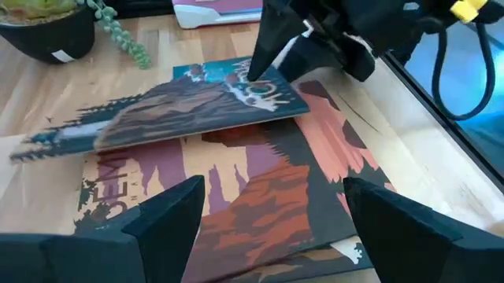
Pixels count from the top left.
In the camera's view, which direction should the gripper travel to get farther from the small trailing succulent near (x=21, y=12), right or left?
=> Right.
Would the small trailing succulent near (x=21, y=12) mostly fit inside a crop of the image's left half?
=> Yes.
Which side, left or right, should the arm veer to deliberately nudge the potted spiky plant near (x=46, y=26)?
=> Left.
